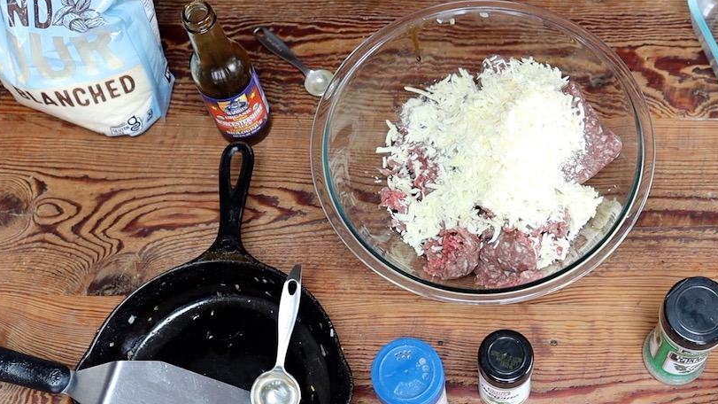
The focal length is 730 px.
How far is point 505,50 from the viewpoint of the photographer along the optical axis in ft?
3.84

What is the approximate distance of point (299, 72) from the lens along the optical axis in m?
1.23

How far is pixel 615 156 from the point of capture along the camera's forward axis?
41.2 inches

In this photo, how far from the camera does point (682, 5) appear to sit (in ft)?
3.86

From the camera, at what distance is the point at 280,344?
38.8 inches

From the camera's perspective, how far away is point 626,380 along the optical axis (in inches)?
38.5

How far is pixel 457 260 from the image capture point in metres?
1.00

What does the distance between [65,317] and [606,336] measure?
0.78 m

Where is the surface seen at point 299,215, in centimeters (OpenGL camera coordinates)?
(-9, -2, -114)

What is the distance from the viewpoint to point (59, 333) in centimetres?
111

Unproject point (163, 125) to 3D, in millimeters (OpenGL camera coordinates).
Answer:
(-315, 125, -1221)

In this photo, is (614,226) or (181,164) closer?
(614,226)

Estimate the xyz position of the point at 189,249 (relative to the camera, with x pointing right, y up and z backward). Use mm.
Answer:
(-256, -71, -1145)

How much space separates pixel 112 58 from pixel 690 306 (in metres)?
0.85

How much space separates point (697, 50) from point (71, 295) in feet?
3.44

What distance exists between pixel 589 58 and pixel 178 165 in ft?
2.20

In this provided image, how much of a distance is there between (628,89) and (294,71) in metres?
0.54

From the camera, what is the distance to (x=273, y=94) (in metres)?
1.22

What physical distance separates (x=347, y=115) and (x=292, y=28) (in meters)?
0.22

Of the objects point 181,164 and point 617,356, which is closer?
point 617,356
